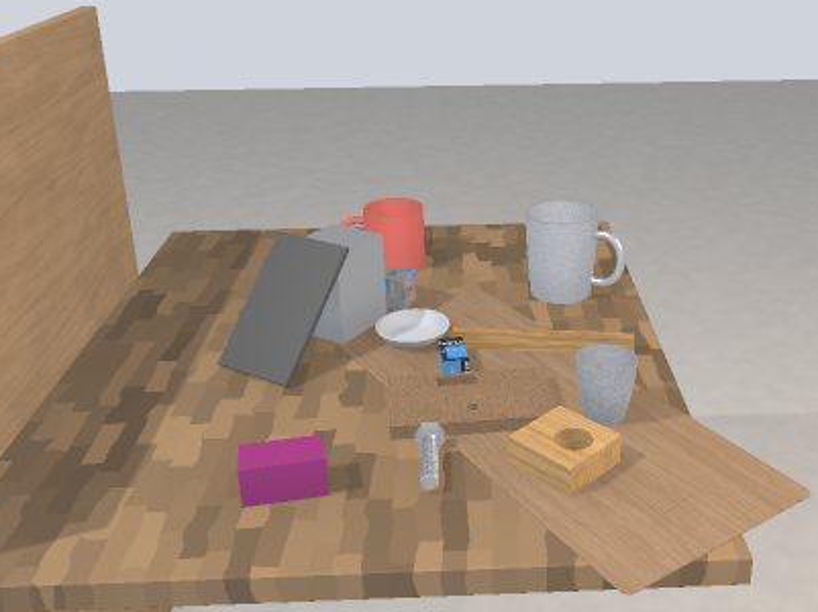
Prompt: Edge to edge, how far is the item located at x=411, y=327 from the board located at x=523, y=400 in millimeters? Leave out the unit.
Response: 69

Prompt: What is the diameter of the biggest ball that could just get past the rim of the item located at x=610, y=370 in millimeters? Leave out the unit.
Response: 57

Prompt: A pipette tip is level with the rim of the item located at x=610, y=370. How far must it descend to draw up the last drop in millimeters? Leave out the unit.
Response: 63

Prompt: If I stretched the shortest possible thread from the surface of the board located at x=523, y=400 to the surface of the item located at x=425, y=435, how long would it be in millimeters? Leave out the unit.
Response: 9

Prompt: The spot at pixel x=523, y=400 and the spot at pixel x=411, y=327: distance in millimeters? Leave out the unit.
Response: 226

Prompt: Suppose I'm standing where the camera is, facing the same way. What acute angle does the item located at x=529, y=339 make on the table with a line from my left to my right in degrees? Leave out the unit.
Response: 11

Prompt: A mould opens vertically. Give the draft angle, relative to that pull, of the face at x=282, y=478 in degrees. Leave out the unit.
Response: 0

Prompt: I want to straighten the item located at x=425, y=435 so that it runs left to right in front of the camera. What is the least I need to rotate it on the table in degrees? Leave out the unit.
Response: 89

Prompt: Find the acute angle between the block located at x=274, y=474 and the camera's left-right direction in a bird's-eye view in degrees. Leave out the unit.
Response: 8

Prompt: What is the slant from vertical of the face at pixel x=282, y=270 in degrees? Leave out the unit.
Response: 44

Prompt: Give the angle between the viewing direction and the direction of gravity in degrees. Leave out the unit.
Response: 65

